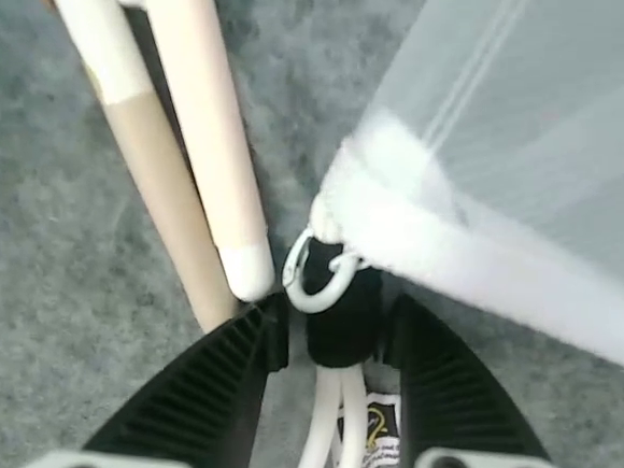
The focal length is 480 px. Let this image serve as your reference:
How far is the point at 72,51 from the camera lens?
10.2 centimetres

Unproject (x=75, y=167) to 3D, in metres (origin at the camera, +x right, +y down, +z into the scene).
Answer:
(-0.054, -0.015, 0.112)

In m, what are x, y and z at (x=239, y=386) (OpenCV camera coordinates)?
(-0.015, 0.031, 0.098)

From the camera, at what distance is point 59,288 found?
12.6cm

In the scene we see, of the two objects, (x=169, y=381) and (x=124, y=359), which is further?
(x=124, y=359)

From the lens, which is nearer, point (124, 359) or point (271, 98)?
point (271, 98)

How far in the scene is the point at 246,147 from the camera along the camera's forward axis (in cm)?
10.5

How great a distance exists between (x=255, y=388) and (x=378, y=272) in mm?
38

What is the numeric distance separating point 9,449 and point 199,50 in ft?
0.440

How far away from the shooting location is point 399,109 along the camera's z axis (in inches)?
4.06

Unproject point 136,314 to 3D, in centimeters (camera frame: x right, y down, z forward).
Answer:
(-4.6, 2.1, 12.8)

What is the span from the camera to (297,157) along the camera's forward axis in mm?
109

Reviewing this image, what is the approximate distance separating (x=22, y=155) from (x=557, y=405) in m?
0.151

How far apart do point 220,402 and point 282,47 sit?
7.2cm

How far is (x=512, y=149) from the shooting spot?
106 mm

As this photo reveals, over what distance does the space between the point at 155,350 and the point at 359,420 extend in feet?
0.190

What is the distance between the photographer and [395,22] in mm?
97

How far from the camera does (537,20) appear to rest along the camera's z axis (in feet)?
0.313

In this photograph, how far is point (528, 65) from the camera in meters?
0.099

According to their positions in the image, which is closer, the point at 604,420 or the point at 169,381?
the point at 169,381

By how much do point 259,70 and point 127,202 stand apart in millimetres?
44
